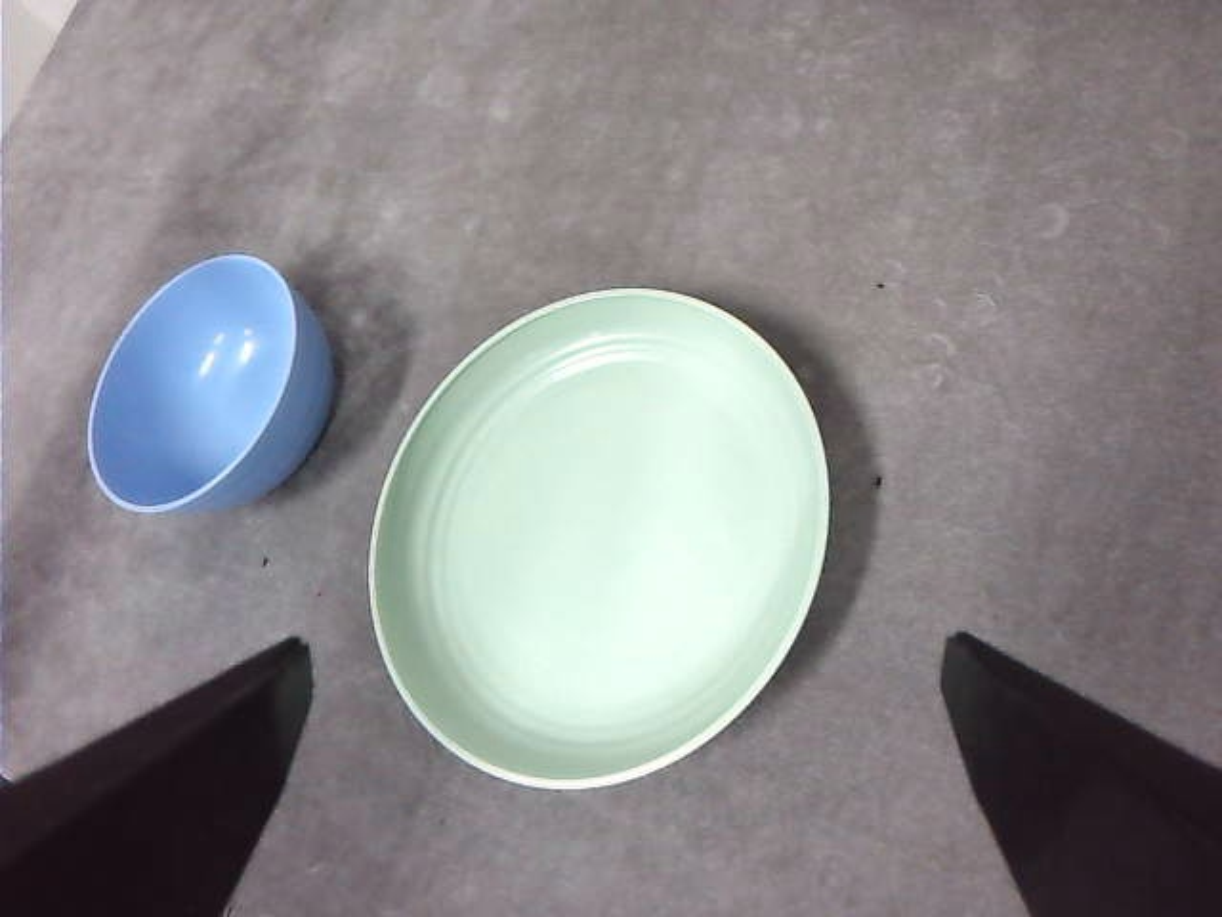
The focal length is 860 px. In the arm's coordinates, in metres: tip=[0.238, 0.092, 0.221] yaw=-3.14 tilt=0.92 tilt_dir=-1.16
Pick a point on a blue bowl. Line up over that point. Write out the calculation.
Blue bowl: pixel (210, 405)
Going straight down, the gripper lands at: (901, 783)
Offset right in the picture ≈ -0.333 m
Offset up in the picture ≈ 0.200 m
Picture right, in the arm's axes = (cos(yaw), sin(yaw)) = (cos(-3.14), sin(-3.14)) = (-1.000, -0.002)
Picture up, in the arm's axes = (-sin(yaw), cos(yaw)) = (0.002, -1.000)
Move = offset right × picture right + offset up × picture up = -0.333 × (-1.000, -0.002) + 0.200 × (0.002, -1.000) = (0.333, -0.199) m
Goal = tip + move = (0.238, 0.092) + (0.333, -0.199) = (0.571, -0.107) m
Length of the move = √(0.333² + (-0.199)²) = 0.388 m
Lined up before moving (within 0.02 m)? 0.388 ≥ 0.02, so no
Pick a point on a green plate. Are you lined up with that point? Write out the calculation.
Green plate: pixel (600, 526)
Going straight down, the gripper lands at: (901, 783)
Offset right in the picture ≈ -0.107 m
Offset up in the picture ≈ 0.102 m
Picture right, in the arm's axes = (cos(yaw), sin(yaw)) = (cos(-3.14), sin(-3.14)) = (-1.000, -0.002)
Picture up, in the arm's axes = (-sin(yaw), cos(yaw)) = (0.002, -1.000)
Move = offset right × picture right + offset up × picture up = -0.107 × (-1.000, -0.002) + 0.102 × (0.002, -1.000) = (0.107, -0.102) m
Goal = tip + move = (0.238, 0.092) + (0.107, -0.102) = (0.345, -0.010) m
Length of the move = √(0.107² + (-0.102)²) = 0.148 m
Lined up (within 0.02 m)? 0.148 ≥ 0.02, so no
